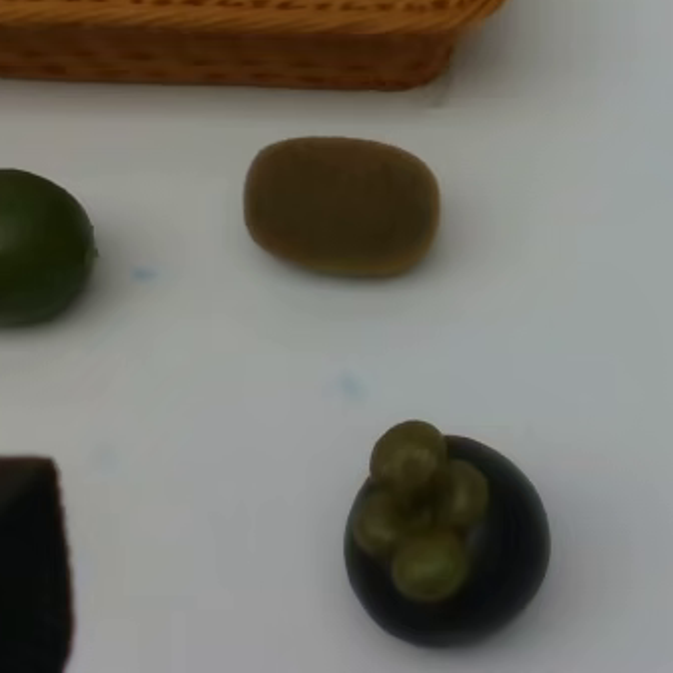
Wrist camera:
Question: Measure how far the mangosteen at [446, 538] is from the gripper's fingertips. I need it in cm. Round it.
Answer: 24 centimeters

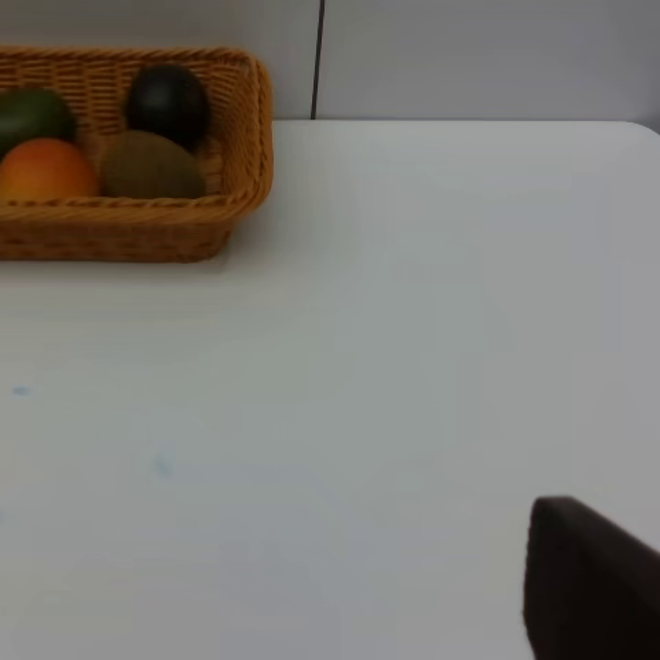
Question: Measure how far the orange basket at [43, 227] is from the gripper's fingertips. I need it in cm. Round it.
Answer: 37 centimeters

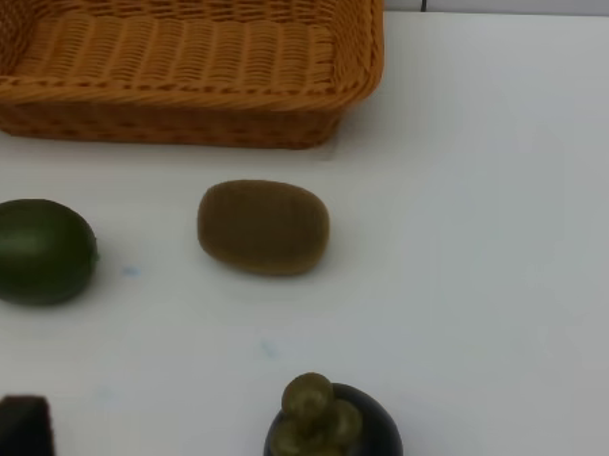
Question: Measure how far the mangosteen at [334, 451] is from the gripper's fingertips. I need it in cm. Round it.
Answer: 24 centimeters

